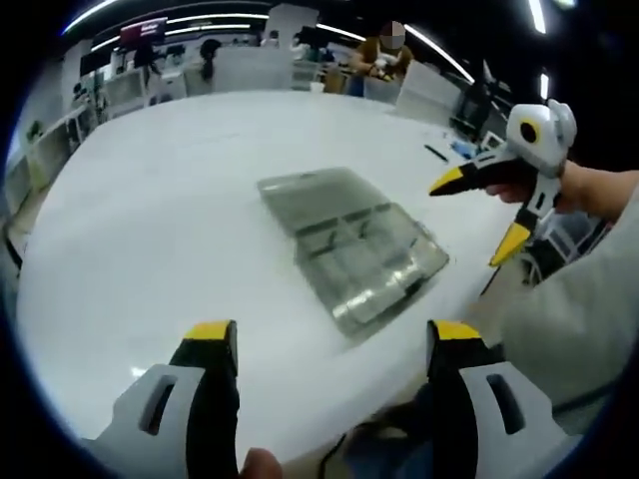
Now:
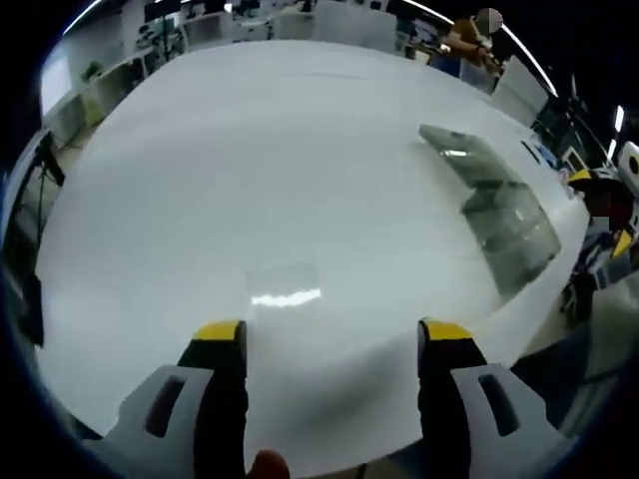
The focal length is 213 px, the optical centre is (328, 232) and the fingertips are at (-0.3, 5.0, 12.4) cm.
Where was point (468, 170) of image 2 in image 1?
[301, 215]
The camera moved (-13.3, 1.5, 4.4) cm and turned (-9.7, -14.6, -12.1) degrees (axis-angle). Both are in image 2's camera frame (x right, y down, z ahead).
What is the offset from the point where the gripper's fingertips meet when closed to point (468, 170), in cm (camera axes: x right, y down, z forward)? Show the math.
In image 1: (301, 215)
Lens distortion: too large to triangulate
Depth: about 21.2 cm
Right of the camera: about 17.2 cm
Down from the camera: about -7.7 cm
Offset = (right, down, depth) - fingertips = (17.2, -7.7, 21.2) - (-0.3, 5.0, 12.4) = (17.5, -12.7, 8.8) cm
Between the fingers? no
